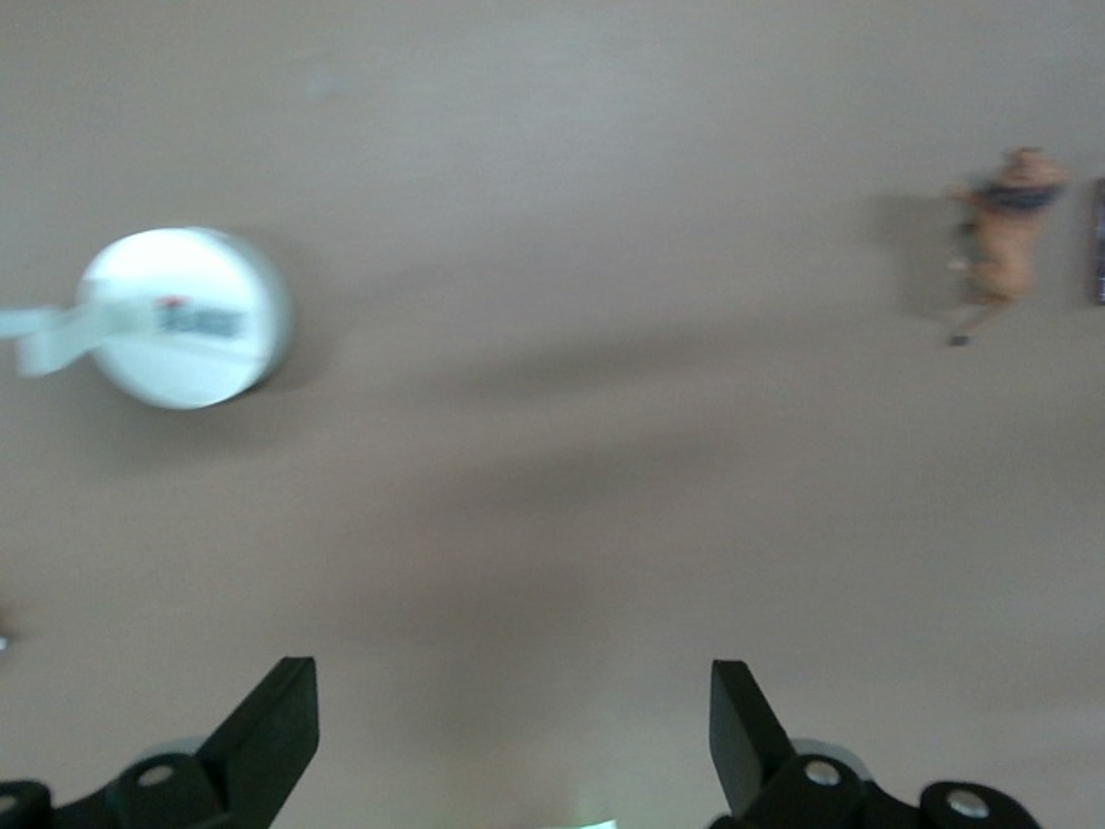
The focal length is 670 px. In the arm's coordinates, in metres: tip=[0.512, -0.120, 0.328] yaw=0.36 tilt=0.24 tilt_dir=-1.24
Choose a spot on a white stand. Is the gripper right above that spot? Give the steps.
White stand: pixel (182, 320)
Spot straight below the gripper: (546, 361)
Error right in the picture ≈ -0.239 m
Error up in the picture ≈ 0.041 m
Picture right, in the arm's axes = (cos(yaw), sin(yaw)) = (cos(0.36), sin(0.36)) = (0.936, 0.352)
Picture up, in the arm's axes = (-sin(yaw), cos(yaw)) = (-0.352, 0.936)
Move = error right × picture right + error up × picture up = -0.239 × (0.936, 0.352) + 0.041 × (-0.352, 0.936) = (-0.238, -0.046) m
New position = tip + move = (0.512, -0.120) + (-0.238, -0.046) = (0.274, -0.166) m
Length of the move = √((-0.238)² + (-0.046)²) = 0.242 m
Lined up (within 0.02 m)? 0.242 ≥ 0.02, so no
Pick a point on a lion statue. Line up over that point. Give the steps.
Lion statue: pixel (1009, 221)
Spot straight below the gripper: (546, 361)
Error right in the picture ≈ 0.292 m
Error up in the picture ≈ 0.094 m
Picture right, in the arm's axes = (cos(yaw), sin(yaw)) = (cos(0.36), sin(0.36)) = (0.936, 0.352)
Picture up, in the arm's axes = (-sin(yaw), cos(yaw)) = (-0.352, 0.936)
Move = error right × picture right + error up × picture up = 0.292 × (0.936, 0.352) + 0.094 × (-0.352, 0.936) = (0.240, 0.191) m
New position = tip + move = (0.512, -0.120) + (0.240, 0.191) = (0.752, 0.071) m
Length of the move = √(0.240² + 0.191²) = 0.307 m
Already lined up (within 0.02 m)? 0.307 ≥ 0.02, so no
